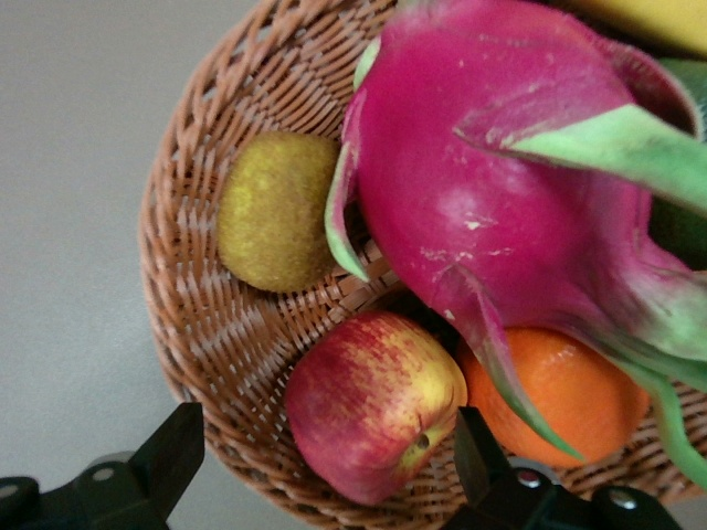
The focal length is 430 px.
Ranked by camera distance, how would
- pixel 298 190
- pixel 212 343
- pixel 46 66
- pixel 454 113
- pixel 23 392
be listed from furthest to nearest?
pixel 23 392 → pixel 46 66 → pixel 212 343 → pixel 298 190 → pixel 454 113

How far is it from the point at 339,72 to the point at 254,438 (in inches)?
6.38

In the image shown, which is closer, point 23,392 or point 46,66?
point 46,66

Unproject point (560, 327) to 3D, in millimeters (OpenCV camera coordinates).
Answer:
(69, 20, 144)

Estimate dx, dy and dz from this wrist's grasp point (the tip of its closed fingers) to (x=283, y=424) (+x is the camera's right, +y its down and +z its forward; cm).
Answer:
(-2.3, 0.8, 3.0)

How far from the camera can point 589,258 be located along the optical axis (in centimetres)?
12.4

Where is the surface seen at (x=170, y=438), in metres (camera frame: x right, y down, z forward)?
(-0.055, 0.050, 0.125)

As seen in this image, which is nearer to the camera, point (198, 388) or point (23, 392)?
point (198, 388)

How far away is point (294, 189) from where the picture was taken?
6.38 inches

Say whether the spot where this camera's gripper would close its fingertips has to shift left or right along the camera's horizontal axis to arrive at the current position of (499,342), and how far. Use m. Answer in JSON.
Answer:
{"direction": "right", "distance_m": 0.054}

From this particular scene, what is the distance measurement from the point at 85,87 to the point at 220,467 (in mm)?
225

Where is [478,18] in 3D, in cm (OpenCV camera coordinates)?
(3.7, -7.7, 12.9)

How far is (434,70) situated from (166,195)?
0.109 meters

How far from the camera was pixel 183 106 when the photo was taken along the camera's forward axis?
0.164 metres

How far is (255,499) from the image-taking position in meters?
0.251

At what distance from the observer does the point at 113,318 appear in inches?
9.57

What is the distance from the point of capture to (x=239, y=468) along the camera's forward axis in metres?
0.178

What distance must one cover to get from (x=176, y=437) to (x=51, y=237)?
6.93 inches

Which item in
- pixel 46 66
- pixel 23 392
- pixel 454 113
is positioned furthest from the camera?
pixel 23 392

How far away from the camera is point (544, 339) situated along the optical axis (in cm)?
15.2

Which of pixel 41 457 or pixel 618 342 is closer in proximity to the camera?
pixel 618 342

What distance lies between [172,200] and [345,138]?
0.073 meters

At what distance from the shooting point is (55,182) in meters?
0.236

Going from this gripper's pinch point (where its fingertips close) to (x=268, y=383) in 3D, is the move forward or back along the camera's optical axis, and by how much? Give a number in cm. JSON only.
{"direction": "forward", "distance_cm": 3.6}

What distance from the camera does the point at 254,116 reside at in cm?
17.9

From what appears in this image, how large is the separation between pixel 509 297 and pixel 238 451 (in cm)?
12.6

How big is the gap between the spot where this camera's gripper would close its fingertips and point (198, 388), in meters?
0.056
